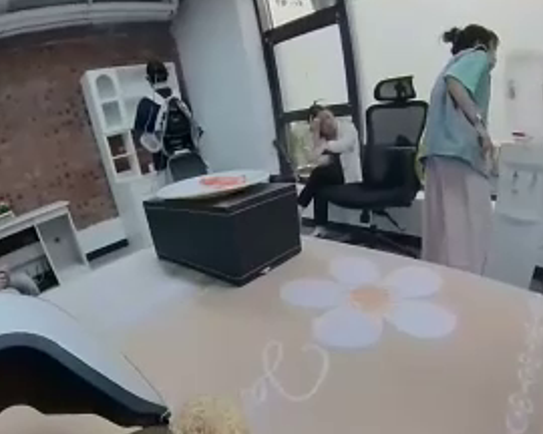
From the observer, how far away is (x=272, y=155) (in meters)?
3.348

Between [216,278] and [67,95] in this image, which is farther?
[67,95]

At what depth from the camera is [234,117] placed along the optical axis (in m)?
3.345

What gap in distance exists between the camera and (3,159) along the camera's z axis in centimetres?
228.3

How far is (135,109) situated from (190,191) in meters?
3.065

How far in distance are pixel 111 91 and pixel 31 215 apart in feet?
4.749

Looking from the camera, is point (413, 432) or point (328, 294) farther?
point (328, 294)

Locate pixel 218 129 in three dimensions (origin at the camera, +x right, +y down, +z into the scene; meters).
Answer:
(-0.589, -1.024, 3.551)

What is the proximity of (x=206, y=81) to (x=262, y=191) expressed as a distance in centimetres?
348.6

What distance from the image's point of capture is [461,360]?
200 mm

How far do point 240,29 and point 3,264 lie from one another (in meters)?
3.180

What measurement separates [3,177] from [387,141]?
3.315 m

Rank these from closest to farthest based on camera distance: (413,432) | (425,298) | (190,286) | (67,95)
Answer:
1. (413,432)
2. (425,298)
3. (190,286)
4. (67,95)

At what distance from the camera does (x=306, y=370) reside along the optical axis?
206 mm

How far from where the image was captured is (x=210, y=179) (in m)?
0.445

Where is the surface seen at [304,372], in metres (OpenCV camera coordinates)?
(0.028, 0.113, 0.205)

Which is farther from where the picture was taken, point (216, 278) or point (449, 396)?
point (216, 278)

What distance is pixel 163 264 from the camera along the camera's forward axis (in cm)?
43.7

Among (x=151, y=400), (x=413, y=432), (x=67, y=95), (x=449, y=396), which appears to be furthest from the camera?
(x=67, y=95)

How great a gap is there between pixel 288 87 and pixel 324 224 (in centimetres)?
151.1

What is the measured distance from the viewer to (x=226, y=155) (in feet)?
11.791

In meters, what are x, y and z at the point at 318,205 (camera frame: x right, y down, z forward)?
(0.375, -0.092, 2.489)

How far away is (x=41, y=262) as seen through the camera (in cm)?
239.9
